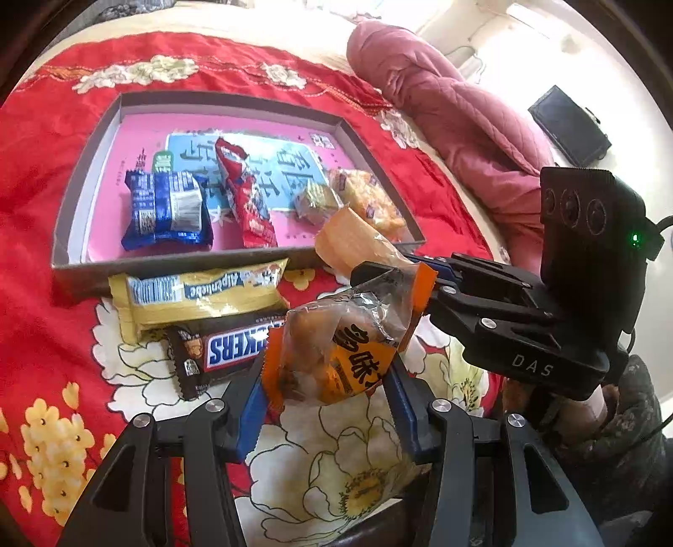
Would you say the blue packet located at column 168, row 211 lies more than 7 cm from where the camera is?
A) No
B) Yes
=> B
Would you say the grey tray located at column 236, row 258 lies more than 28 cm from where the camera is?
A) Yes
B) No
=> B
Would you say the point at column 459, row 137 lies more than 30 cm from where the camera is?
A) Yes
B) No
=> A
Would you say the yellow Alpenliebe pack located at column 198, row 290 lies more than 7.3 cm from where the camera is?
A) No
B) Yes
=> B
Would you say the point at column 439, row 264 lies more than 30 cm from where the camera is?
A) No
B) Yes
=> A
